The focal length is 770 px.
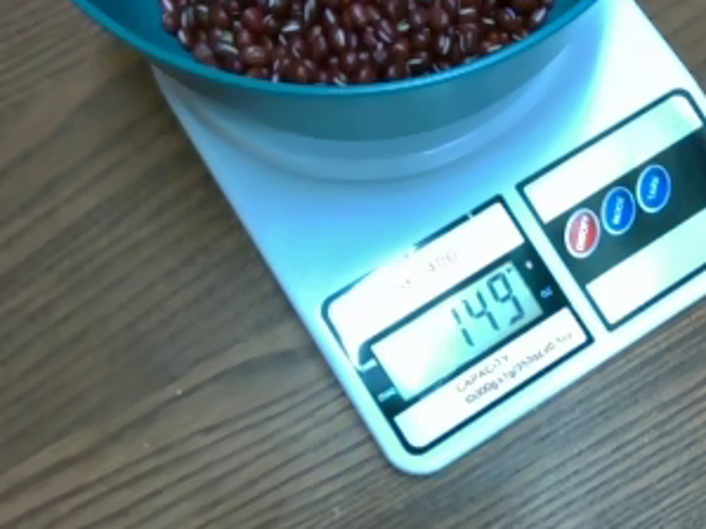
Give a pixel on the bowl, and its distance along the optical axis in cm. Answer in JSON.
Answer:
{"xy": [345, 100], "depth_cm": 17.4}

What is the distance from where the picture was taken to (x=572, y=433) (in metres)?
0.24

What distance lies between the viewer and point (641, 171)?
242mm

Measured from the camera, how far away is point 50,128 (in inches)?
11.48

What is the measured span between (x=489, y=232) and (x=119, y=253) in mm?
126

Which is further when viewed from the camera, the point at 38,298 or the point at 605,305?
the point at 38,298

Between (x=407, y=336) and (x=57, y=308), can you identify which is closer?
(x=407, y=336)

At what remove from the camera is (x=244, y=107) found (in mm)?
195

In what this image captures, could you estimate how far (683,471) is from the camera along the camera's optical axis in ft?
0.76

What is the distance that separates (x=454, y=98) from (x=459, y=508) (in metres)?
0.13

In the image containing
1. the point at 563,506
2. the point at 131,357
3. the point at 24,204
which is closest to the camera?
the point at 563,506

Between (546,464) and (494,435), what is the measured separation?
0.063 ft

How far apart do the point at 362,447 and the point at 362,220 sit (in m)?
0.07

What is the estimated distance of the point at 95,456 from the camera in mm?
256

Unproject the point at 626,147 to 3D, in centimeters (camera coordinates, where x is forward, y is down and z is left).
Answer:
(24.4, -3.8, -9.0)

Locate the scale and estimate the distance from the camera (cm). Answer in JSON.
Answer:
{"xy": [655, 244], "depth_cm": 23.8}

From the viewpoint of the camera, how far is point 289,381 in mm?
256

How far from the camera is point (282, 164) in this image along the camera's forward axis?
24.4cm

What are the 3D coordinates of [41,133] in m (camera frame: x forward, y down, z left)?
(0.291, -0.045, 0.108)
